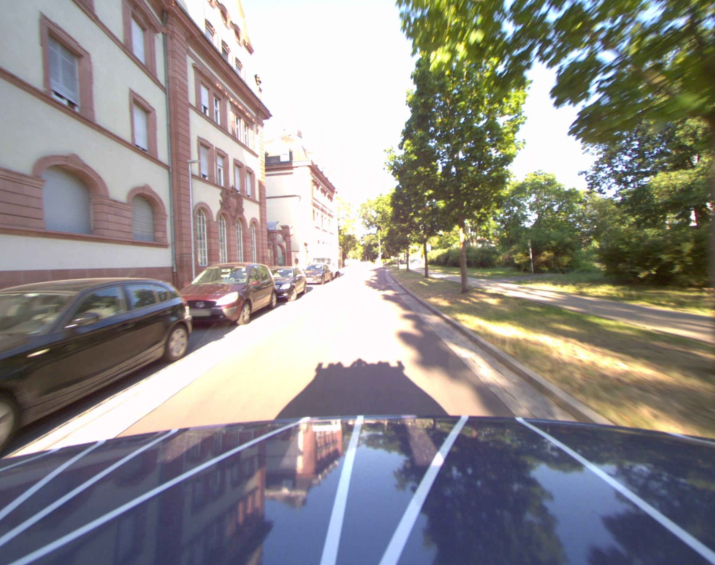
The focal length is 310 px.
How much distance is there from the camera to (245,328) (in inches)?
319

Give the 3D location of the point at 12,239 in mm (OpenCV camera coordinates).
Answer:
(-9145, -1163, 8236)

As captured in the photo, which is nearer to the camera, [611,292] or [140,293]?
[140,293]

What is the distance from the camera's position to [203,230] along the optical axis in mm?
19307

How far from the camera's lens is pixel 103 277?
11501mm

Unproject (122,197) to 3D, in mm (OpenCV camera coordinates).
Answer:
(-9600, -3502, 12500)

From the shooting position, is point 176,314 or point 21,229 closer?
point 176,314

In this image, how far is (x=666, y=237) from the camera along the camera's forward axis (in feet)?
28.0

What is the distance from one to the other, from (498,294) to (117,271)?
48.5ft

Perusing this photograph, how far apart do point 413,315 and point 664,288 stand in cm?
773

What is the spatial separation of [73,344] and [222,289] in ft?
15.7

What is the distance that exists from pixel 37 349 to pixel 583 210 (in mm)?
83714

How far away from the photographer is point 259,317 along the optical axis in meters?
9.84

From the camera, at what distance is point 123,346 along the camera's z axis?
13.4 feet

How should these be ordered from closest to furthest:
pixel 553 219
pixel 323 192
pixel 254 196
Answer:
pixel 254 196 < pixel 323 192 < pixel 553 219

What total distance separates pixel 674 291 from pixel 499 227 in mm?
69034

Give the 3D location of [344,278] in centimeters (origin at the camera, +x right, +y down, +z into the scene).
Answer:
(-121, -48, 2961)

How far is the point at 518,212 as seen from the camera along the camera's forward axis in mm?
70376

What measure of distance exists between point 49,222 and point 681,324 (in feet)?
54.8

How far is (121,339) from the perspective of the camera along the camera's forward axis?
13.2 feet

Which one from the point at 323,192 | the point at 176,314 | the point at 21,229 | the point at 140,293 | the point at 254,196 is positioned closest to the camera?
the point at 140,293

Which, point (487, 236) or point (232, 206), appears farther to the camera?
point (487, 236)

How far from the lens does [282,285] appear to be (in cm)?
1259
